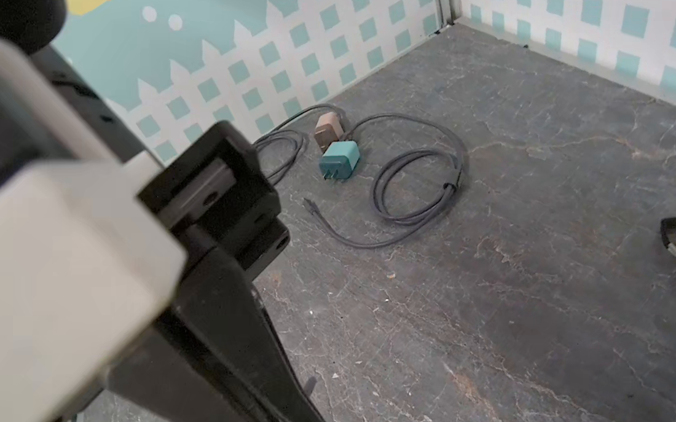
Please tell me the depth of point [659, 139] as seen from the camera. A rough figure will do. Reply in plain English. In this image, the depth of point [659, 139] is roughly 0.43 metres.
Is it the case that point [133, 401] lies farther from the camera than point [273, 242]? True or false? False
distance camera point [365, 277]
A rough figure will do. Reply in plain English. Point [365, 277] has a depth from the camera of 0.43 metres.
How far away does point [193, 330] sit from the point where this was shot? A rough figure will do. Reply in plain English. The distance from the camera to point [193, 330] is 0.11 metres.
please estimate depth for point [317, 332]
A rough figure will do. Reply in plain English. The distance from the camera to point [317, 332] comes out to 0.40 metres.
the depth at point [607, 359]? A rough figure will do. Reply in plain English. Point [607, 359] appears at a camera distance of 0.30 metres.
